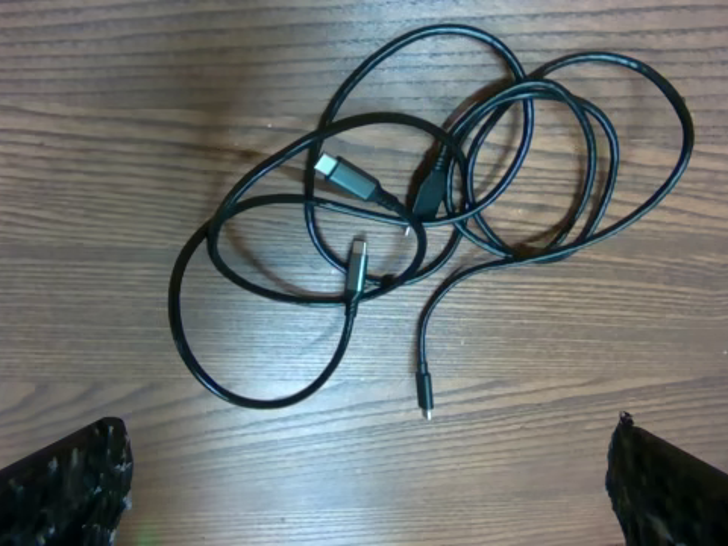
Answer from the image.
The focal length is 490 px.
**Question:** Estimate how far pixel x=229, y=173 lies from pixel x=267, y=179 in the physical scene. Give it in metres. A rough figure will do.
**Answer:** Roughly 0.02 metres

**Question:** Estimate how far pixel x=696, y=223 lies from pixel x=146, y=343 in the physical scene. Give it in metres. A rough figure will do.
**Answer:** Roughly 0.34 metres

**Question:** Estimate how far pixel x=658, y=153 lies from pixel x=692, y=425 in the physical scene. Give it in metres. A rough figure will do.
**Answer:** Roughly 0.23 metres

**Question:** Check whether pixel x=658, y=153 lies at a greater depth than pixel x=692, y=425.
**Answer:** No

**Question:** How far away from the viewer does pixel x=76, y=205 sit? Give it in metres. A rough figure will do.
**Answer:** Roughly 0.26 metres

